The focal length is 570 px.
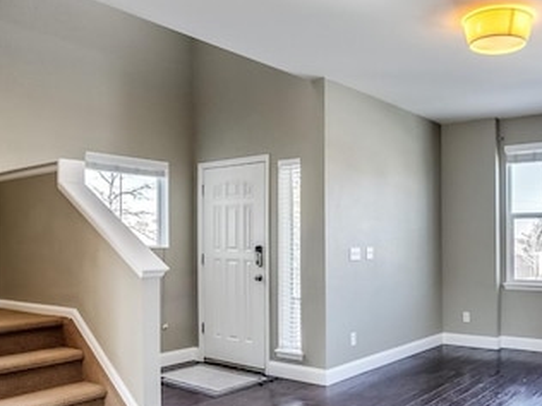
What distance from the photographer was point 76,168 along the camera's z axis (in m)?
4.04

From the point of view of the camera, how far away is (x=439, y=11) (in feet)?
10.9

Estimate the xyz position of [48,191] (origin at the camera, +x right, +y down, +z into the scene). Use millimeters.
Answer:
(-1481, -67, 4153)

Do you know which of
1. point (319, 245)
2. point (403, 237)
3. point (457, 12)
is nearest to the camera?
point (457, 12)

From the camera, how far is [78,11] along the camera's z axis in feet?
17.7

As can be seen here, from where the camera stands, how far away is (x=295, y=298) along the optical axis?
16.7ft

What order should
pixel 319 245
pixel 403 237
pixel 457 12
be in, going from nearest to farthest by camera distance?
pixel 457 12
pixel 319 245
pixel 403 237

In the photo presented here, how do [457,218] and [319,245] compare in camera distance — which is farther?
[457,218]

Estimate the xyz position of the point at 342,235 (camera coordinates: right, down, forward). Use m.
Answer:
(0.65, 0.29, 4.99)

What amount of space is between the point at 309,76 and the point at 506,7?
6.66 ft

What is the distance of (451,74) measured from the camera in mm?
4554

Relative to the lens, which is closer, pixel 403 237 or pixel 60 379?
pixel 60 379

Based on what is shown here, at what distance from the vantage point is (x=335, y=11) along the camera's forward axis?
11.3 feet

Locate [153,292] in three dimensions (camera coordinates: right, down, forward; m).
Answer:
(-0.65, 0.52, 3.33)

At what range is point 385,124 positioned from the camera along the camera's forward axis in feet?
18.4

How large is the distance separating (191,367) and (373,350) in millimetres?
1781

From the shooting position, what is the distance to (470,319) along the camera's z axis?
6.10 meters

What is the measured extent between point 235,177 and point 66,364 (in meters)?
2.58

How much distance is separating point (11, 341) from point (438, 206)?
14.9 ft

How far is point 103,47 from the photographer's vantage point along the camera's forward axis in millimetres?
5538

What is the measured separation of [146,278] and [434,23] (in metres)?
2.31

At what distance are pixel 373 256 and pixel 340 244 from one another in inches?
21.6

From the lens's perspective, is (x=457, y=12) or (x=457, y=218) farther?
(x=457, y=218)
